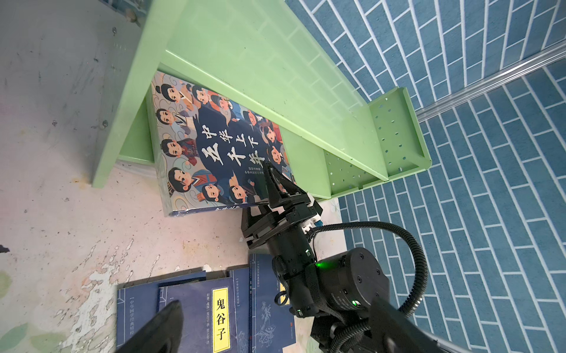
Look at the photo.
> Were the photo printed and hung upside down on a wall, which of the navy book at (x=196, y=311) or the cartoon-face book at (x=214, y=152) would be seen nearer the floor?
The cartoon-face book.
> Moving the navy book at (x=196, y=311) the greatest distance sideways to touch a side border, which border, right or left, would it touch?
Right.
